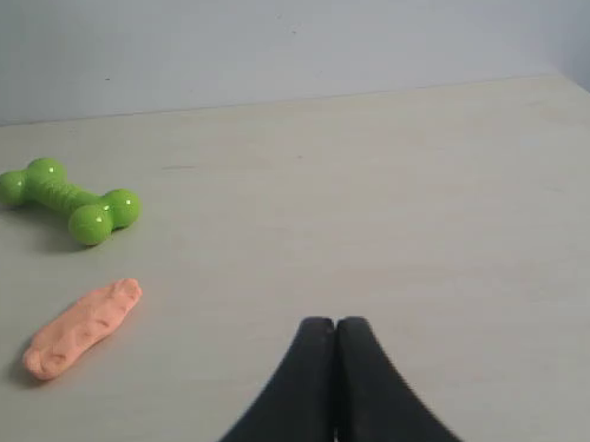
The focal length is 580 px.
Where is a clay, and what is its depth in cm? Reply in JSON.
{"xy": [82, 329], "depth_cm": 36.5}
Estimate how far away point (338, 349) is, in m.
0.10
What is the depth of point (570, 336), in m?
0.36
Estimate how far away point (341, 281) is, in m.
0.41
